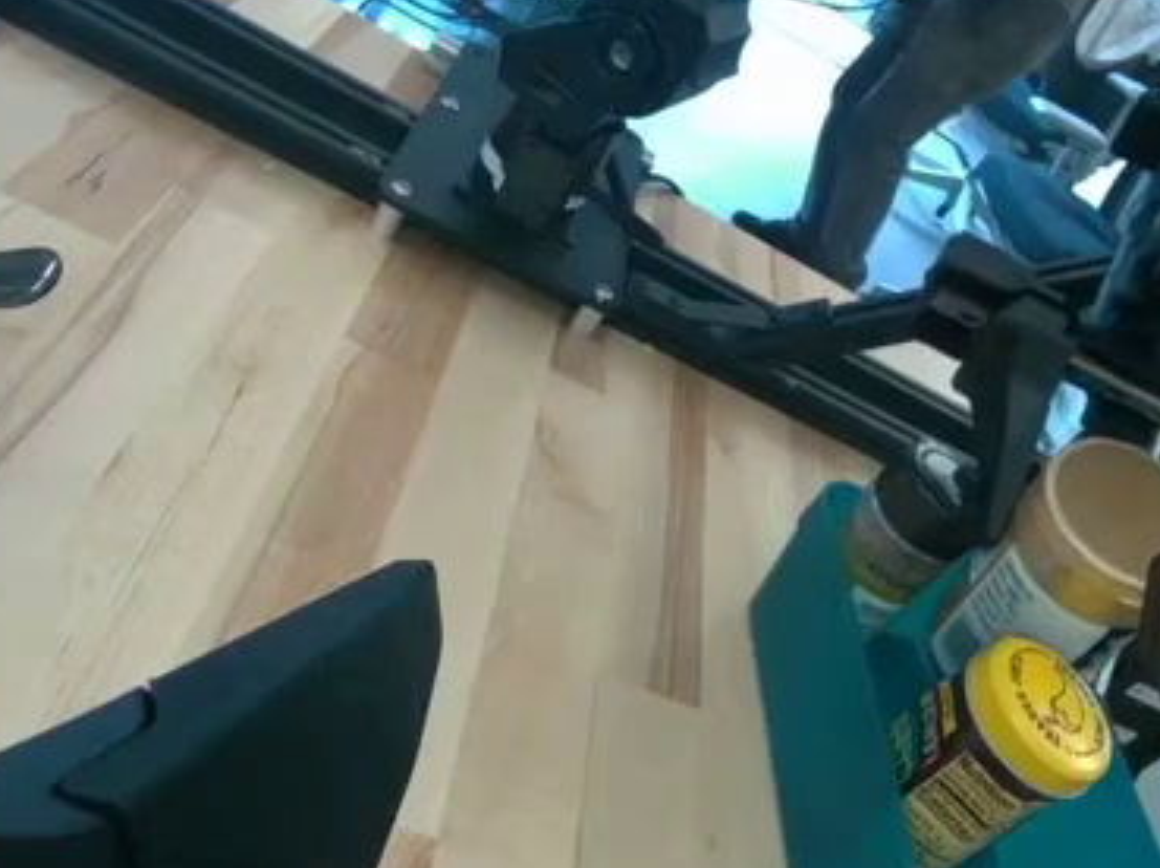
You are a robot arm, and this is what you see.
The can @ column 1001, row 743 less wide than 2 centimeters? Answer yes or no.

no

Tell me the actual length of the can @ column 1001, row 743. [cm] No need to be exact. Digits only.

7

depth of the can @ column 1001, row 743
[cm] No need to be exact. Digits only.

30

